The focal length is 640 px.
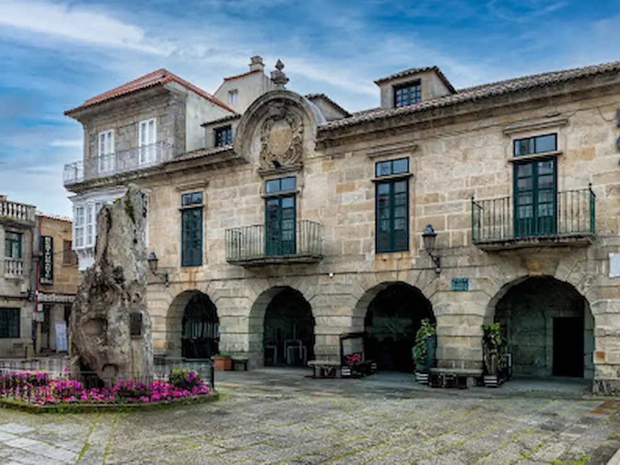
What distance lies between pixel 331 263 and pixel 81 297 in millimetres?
7748

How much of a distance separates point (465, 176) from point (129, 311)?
875cm

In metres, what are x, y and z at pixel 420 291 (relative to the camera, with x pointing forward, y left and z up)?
(17.00, -2.95, -1.58)

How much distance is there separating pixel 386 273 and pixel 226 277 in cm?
562

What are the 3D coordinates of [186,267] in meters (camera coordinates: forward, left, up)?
(21.10, 4.04, -1.14)

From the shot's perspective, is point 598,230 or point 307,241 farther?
point 307,241

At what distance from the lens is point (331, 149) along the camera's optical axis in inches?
718

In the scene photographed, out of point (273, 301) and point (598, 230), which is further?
point (273, 301)

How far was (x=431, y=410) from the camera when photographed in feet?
37.4

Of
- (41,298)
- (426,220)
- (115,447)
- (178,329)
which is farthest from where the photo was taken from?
(41,298)

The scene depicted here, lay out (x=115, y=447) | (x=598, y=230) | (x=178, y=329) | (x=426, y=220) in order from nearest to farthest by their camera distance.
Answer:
1. (x=115, y=447)
2. (x=598, y=230)
3. (x=426, y=220)
4. (x=178, y=329)

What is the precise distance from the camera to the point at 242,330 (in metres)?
19.6

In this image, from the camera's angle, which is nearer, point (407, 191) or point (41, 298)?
point (407, 191)

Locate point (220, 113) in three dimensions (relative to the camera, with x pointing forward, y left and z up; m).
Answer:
(24.71, 3.45, 4.58)

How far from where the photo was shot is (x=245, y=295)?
64.2 feet

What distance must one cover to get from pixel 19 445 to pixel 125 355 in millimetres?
3256

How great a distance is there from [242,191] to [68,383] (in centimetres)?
969

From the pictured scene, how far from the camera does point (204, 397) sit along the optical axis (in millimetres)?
12105

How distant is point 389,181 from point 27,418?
413 inches

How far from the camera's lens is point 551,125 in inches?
577

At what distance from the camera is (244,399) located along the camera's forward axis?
1253 centimetres

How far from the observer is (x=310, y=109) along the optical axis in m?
18.4

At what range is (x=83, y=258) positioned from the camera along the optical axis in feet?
79.1
